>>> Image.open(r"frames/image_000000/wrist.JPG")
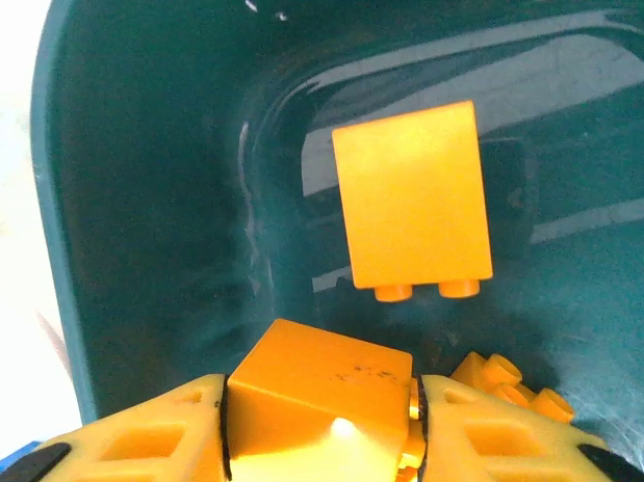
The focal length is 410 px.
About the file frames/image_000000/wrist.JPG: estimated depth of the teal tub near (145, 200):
102 millimeters
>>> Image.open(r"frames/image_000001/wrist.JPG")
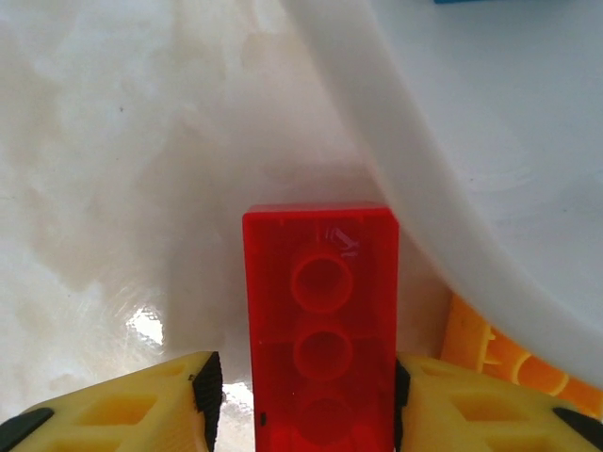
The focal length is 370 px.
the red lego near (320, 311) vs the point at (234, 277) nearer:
the red lego near (320, 311)
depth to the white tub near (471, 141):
95 millimeters
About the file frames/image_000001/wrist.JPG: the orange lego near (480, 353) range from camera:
84 millimeters
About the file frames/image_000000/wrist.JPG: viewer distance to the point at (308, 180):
134 millimeters
